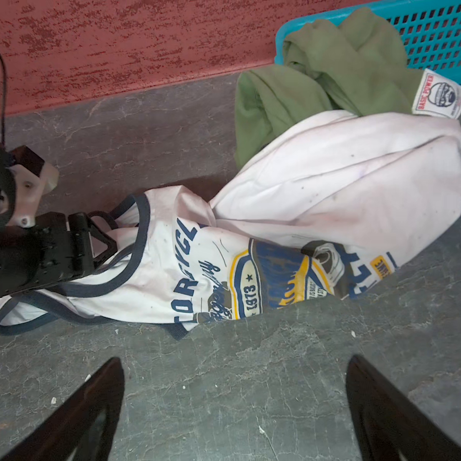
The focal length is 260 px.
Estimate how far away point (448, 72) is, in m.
0.398
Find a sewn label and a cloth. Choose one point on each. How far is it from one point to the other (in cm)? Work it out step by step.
Sewn label: at (440, 95), depth ~ 28.3 cm
Cloth: at (350, 58), depth ~ 29.3 cm
Gap across the image ~ 10.4 cm
Depth gap = 29.3 - 28.3 = 1.0 cm
Total distance = sqrt(gap across the image**2 + depth gap**2) = sqrt(10.4**2 + 1.0**2) = 10.4 cm
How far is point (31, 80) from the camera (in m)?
0.521
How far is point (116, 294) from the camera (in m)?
0.309
